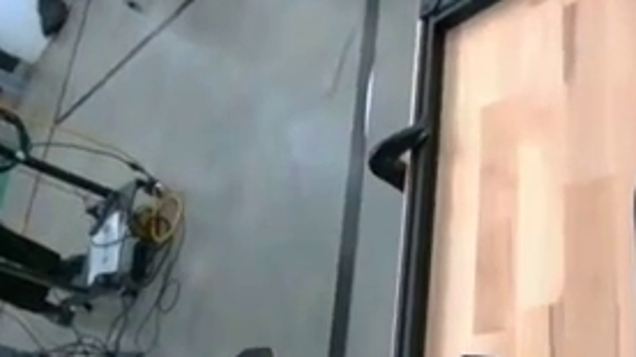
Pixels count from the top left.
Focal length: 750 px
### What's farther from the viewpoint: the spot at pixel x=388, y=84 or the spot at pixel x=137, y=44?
spot at pixel x=137, y=44

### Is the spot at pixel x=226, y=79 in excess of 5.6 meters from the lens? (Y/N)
N.

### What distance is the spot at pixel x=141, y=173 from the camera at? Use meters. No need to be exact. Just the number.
3.6

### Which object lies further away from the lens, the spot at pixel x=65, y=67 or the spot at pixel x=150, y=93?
spot at pixel x=65, y=67

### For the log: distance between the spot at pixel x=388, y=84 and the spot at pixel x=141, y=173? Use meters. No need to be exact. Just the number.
1.6

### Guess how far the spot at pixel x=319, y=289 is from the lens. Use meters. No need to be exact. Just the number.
2.3

